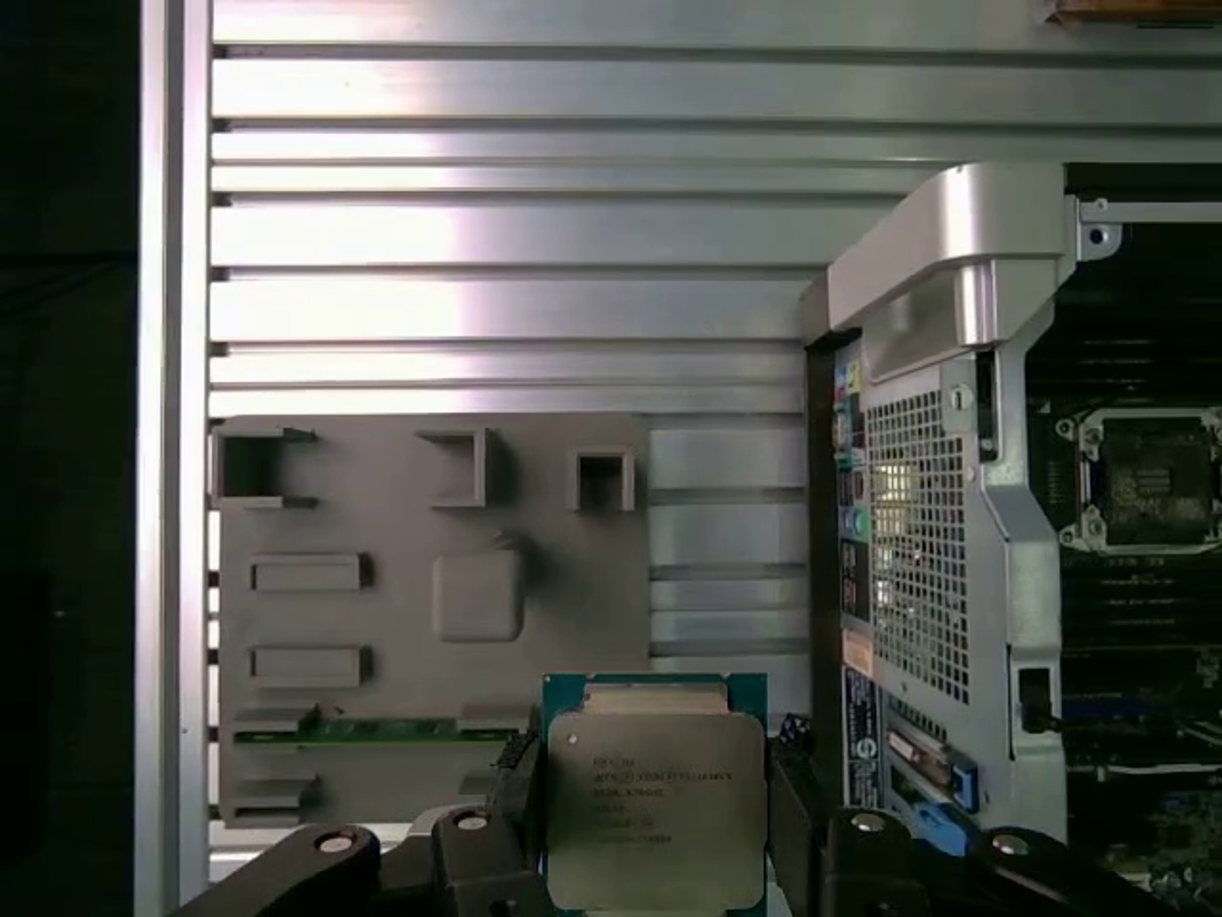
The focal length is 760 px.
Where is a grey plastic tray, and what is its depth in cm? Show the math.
Position in the image: (384, 518)
Opposite edges: (220, 622), (650, 617)
Apparent size = √((650 − 220)² + (622 − 617)²) = 430 px
True size ≈ 21.9 cm
Depth = focal length × true size / apparent size = 760 × 21.9 / 430 = 38.7 cm
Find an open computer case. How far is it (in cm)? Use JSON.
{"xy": [936, 383], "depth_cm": 27.4}
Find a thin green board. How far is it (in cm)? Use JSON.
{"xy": [384, 723], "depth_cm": 37.8}
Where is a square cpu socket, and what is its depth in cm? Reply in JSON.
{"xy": [1150, 480], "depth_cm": 38.5}
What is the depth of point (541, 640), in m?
0.39
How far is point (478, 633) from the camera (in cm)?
24.9
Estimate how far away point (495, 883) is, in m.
0.09
